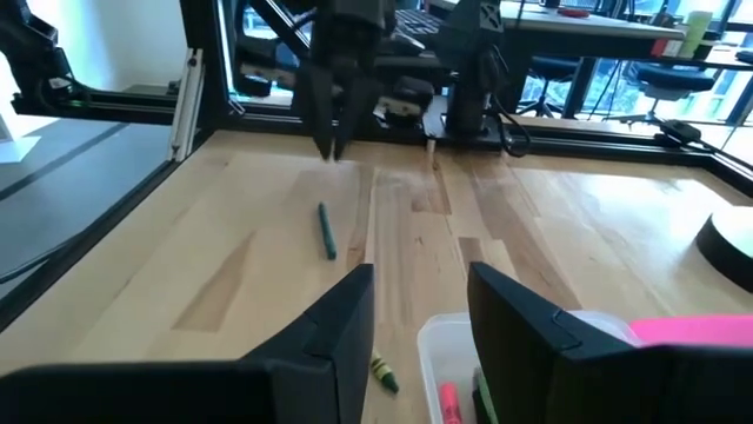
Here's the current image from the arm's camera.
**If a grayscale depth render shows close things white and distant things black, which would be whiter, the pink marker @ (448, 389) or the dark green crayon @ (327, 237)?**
the pink marker

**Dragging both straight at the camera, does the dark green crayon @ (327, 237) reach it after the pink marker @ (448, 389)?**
yes

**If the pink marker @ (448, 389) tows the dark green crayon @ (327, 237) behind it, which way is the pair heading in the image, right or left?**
right

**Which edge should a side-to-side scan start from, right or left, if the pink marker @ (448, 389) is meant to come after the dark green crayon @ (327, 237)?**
left

